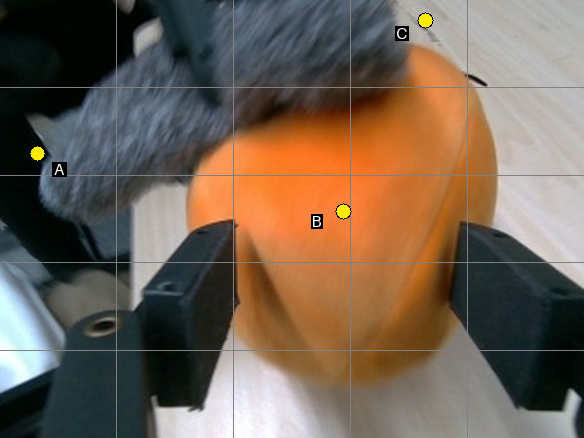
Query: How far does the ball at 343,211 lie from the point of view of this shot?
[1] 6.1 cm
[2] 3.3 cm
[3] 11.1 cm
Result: [3]
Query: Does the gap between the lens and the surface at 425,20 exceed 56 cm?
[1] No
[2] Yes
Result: [1]
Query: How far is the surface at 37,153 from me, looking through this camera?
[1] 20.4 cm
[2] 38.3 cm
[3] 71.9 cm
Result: [2]
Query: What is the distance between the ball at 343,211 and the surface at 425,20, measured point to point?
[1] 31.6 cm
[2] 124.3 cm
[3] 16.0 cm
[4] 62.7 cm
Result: [1]
